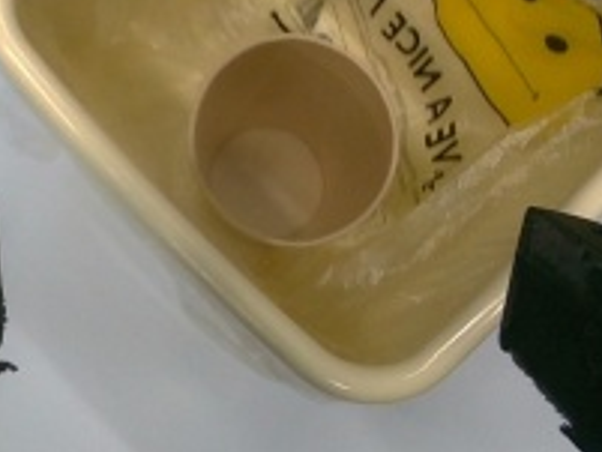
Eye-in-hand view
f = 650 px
(1) Judging from the image, how far is the upright brown paper cup at (292, 139) from the yellow smiley at (513, 13) (centimetres)?
Solution: approximately 10.5 cm
(2) Out of the yellow smiley at (513, 13) and the upright brown paper cup at (292, 139), which is closer in?
Solution: the yellow smiley
(3) Give me the range from the camera to the point at (208, 22). Use centimetres.
Solution: approximately 30.1 cm
(4) Pick the farther one: the point at (354, 70) or the point at (151, 321).
Solution: the point at (151, 321)
